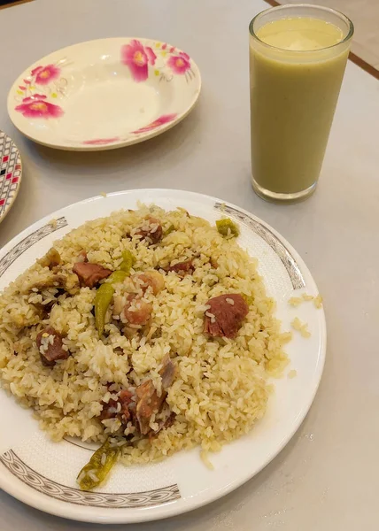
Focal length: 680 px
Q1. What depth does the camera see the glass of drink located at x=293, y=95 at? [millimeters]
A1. 479 mm

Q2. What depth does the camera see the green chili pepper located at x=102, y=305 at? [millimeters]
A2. 435 mm

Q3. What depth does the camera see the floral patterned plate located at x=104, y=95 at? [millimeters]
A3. 654 mm

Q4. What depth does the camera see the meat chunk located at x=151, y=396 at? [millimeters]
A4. 400 mm

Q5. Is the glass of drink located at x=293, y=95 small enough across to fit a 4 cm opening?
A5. No

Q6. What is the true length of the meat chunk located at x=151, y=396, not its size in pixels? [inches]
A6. 1.8 in

